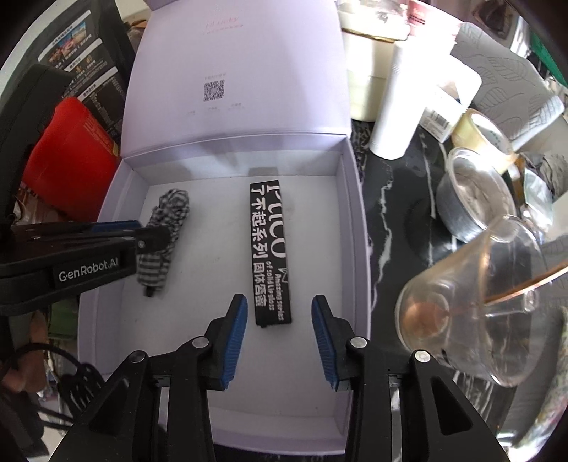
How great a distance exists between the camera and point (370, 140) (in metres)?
0.212

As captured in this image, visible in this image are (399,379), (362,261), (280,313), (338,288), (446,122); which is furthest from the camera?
(446,122)

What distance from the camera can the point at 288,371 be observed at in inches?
5.85

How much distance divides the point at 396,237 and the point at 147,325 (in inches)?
9.70

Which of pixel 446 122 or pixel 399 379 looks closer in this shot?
pixel 399 379

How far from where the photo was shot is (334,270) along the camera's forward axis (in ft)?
0.564

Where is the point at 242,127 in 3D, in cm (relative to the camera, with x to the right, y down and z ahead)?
(-2.9, -9.2, 15.5)

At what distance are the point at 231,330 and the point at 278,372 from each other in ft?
0.309

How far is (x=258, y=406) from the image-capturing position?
140mm

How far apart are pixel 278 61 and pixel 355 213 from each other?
140 millimetres

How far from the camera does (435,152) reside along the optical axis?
8.32 inches

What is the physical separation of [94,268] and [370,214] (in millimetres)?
206

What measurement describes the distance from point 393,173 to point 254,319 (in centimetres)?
20.0

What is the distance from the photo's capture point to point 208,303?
0.172m

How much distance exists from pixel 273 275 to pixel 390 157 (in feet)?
0.595

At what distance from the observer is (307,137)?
0.156 m

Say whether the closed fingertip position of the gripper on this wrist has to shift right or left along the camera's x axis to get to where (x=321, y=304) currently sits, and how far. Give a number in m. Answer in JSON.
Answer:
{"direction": "right", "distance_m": 0.020}

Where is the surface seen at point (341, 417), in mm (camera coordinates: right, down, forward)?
(44, 122, 113)

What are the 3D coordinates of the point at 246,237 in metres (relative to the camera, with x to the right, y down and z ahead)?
(-0.028, -0.005, 0.188)

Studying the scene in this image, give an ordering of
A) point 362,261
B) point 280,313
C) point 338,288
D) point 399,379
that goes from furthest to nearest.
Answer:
1. point 338,288
2. point 280,313
3. point 362,261
4. point 399,379

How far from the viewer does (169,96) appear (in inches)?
5.95

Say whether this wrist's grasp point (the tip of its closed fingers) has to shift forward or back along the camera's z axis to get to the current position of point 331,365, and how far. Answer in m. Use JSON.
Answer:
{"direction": "back", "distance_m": 0.059}

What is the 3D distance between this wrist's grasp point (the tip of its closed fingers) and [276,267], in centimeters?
3.4

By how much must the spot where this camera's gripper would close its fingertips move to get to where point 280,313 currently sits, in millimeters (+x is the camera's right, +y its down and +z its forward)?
(0, 12, 17)

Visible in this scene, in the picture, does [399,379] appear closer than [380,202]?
Yes

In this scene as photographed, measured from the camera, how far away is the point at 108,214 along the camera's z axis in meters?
0.162

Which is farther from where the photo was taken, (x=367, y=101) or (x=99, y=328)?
(x=367, y=101)
